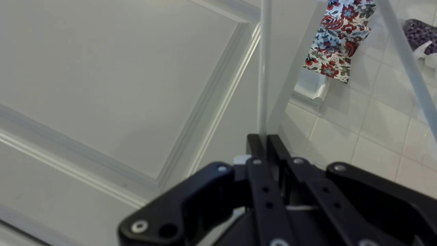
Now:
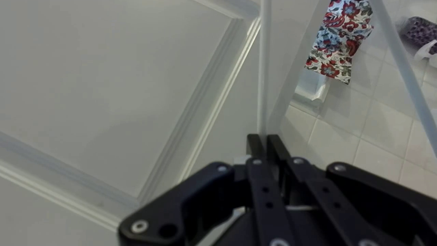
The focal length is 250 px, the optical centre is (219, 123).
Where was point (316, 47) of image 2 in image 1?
[316, 48]
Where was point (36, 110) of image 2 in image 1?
[66, 104]
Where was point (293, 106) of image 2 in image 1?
[294, 104]
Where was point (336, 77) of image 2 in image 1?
[335, 77]
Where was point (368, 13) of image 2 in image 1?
[366, 16]
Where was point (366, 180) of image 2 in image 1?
on the gripper
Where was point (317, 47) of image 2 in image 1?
[317, 49]
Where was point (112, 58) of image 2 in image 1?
[132, 59]
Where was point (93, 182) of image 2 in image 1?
[118, 167]
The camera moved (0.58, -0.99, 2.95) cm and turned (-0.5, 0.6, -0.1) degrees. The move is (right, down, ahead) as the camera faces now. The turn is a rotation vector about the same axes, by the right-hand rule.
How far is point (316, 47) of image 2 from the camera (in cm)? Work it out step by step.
In image 1: (316, 48)
Lens distortion: small
Corrected for the turn = (316, 48) rotated by (0.5, -0.6, 0.1) degrees = (313, 46)
Disparity in x = 313 - 316 = -3 px, too small to triangulate
Depth by eye ≈ 60.1 cm
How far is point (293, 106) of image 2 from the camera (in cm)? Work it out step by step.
In image 1: (294, 104)
Lens distortion: small
Corrected for the turn = (294, 104) rotated by (0.5, -0.6, 0.1) degrees = (291, 102)
Disparity in y = 102 - 106 = -4 px, too small to triangulate
Depth by eye ≈ 59.2 cm
